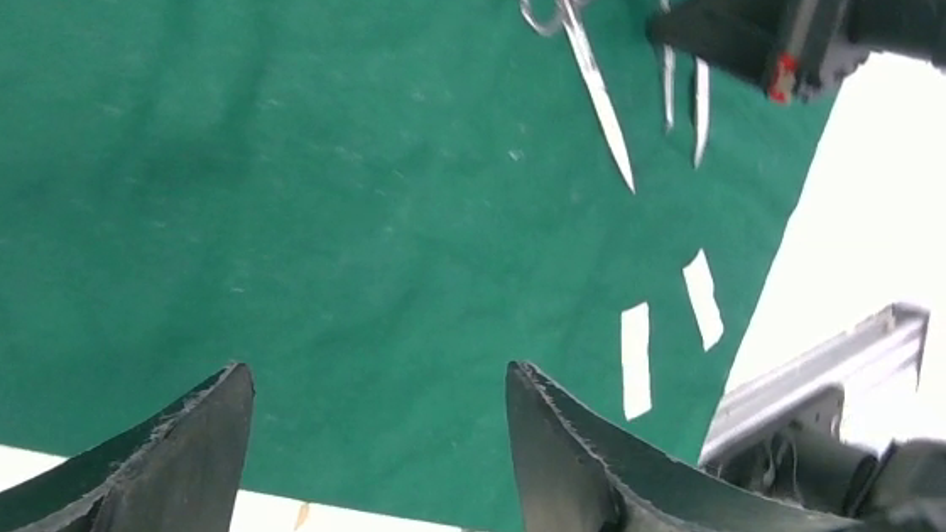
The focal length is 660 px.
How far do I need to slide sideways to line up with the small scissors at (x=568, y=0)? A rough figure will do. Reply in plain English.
Should be 8 cm to the right.
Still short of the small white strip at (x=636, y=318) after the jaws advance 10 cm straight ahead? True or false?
true
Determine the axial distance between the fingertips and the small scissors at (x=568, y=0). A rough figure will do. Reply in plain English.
Roughly 23 cm.
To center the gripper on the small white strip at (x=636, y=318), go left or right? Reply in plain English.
right
